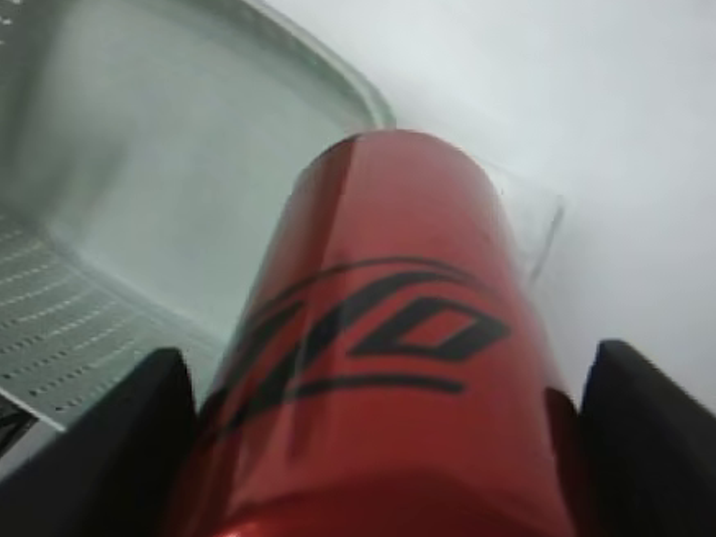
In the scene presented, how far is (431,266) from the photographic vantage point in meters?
0.116

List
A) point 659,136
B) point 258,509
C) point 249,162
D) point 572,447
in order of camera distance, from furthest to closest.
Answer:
point 249,162
point 659,136
point 572,447
point 258,509

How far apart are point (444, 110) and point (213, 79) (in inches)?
4.29

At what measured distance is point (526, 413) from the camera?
0.096 meters

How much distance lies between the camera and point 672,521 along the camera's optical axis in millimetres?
89

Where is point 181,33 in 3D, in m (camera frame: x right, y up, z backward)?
(-0.082, 0.109, -0.377)

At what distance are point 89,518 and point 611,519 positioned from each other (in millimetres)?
66

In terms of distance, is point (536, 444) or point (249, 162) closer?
point (536, 444)

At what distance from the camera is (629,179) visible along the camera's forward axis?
340 millimetres

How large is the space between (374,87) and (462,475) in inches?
11.29

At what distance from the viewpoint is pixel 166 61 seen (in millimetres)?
381

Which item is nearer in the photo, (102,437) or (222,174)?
(102,437)

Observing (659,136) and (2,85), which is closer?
(659,136)

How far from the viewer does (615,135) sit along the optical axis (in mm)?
339

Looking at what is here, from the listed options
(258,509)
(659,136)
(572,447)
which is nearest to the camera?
(258,509)

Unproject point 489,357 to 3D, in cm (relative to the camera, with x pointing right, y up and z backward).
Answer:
(1.7, -1.1, -10.1)

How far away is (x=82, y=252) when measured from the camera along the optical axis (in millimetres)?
403

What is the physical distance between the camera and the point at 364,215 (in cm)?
13.1

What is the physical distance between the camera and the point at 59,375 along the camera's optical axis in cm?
34.4

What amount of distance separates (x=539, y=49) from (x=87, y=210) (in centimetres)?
22.8

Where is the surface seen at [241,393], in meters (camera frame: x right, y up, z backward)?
(-0.014, -0.015, -0.100)

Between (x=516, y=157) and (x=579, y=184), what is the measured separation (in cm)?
2.9

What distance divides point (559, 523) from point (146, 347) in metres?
0.316
